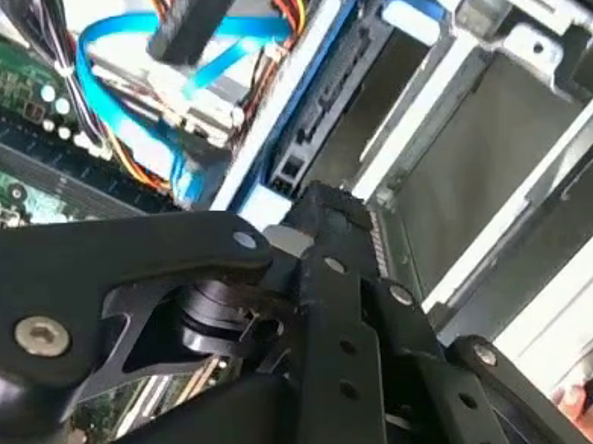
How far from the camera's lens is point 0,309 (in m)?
0.07

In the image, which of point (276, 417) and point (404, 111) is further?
point (404, 111)

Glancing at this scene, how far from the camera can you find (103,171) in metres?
0.34

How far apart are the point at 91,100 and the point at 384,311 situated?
106mm

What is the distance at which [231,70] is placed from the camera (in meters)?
0.34

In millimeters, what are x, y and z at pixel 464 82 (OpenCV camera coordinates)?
(91, -75, 332)

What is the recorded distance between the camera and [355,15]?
186 mm

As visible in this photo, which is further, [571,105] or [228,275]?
[571,105]

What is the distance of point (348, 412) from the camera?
0.253 feet

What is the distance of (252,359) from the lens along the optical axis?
10.8 cm

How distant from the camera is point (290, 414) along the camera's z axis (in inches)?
3.00

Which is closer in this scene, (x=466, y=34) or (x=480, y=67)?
(x=466, y=34)

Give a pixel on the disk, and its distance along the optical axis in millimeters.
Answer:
(316, 91), 194 millimeters

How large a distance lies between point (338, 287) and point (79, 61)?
118 millimetres

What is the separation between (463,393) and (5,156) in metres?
0.30

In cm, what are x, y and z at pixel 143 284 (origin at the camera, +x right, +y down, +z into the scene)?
(-2.3, 0.9, 9.1)

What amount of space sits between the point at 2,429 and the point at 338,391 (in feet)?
0.14

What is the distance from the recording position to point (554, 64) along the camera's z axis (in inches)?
6.95
